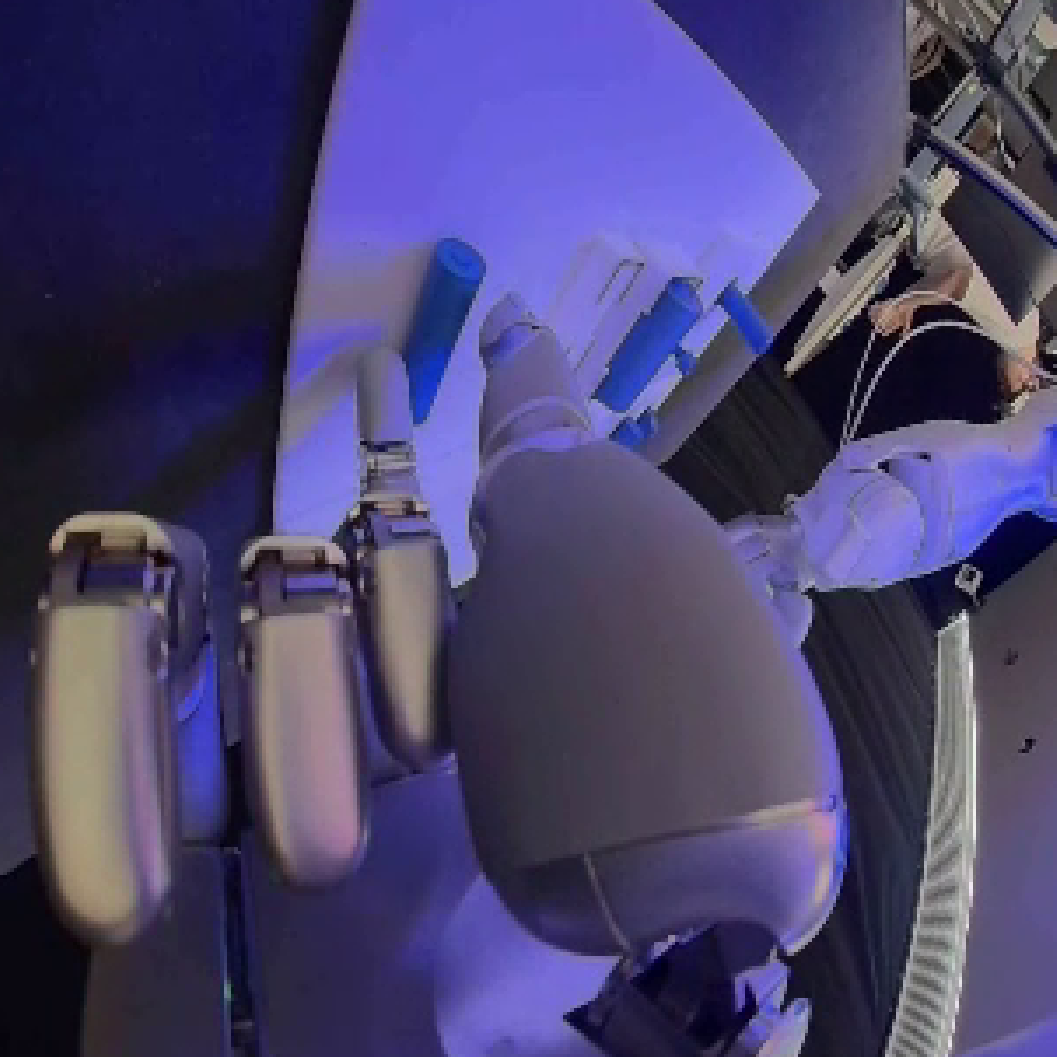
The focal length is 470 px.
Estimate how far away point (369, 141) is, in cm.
8.9
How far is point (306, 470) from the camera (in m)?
0.158
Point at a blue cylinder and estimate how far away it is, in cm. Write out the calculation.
Location: (652, 337)
Opposite edges: (602, 402), (694, 287)
Apparent size = √((694 − 602)² + (402 − 287)²) = 147 px
Real size ≈ 6.4 cm
Distance from the camera = focal length × real size / apparent size = 470 × 6.4 / 147 = 20.5 cm
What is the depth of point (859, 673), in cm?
128.2
